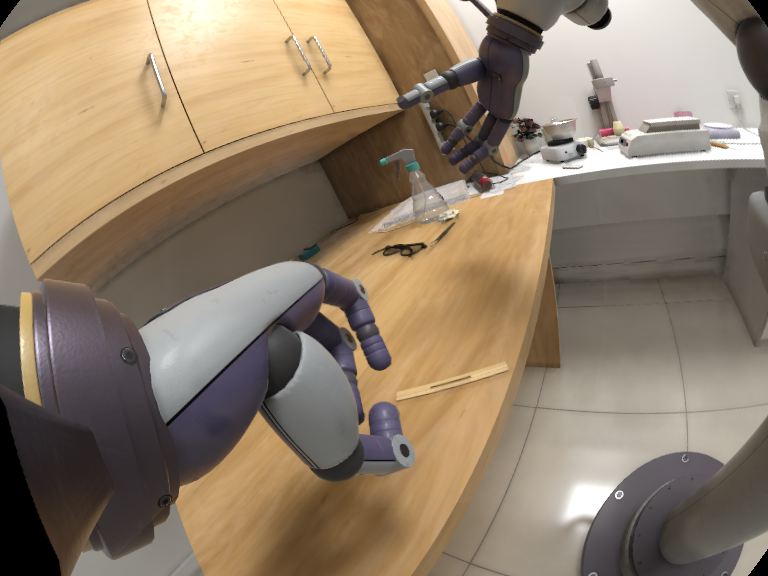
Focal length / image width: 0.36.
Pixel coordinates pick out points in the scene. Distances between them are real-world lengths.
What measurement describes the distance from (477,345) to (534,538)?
75.7cm

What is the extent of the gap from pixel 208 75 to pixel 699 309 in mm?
1922

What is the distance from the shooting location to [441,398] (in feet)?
0.775

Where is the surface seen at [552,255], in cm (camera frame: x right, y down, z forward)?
(92.2, -17.8, 133.5)

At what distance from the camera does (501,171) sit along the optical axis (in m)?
0.879

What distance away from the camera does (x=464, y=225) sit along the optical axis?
598 millimetres

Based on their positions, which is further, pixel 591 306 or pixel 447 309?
pixel 591 306

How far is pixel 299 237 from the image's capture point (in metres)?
1.231

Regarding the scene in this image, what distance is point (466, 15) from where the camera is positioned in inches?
31.89

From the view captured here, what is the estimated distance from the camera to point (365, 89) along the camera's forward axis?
760mm

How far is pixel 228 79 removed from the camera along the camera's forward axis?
0.434 meters

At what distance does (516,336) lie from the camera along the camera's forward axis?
0.257m

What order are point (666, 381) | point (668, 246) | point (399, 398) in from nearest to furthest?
point (399, 398) → point (666, 381) → point (668, 246)

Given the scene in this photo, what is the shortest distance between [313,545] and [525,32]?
487mm

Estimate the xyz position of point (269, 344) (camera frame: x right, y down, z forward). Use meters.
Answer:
(-0.033, 0.016, 0.075)

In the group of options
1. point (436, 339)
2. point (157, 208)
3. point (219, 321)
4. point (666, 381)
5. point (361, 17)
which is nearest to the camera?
point (219, 321)

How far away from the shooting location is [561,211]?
113.7 centimetres

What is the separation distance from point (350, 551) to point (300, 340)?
0.175 metres

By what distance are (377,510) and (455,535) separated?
0.769 metres

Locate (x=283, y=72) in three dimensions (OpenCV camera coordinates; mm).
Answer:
(-258, -554, 537)

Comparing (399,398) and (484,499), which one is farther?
(484,499)

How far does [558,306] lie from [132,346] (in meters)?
1.541

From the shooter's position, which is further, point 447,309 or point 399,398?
point 447,309
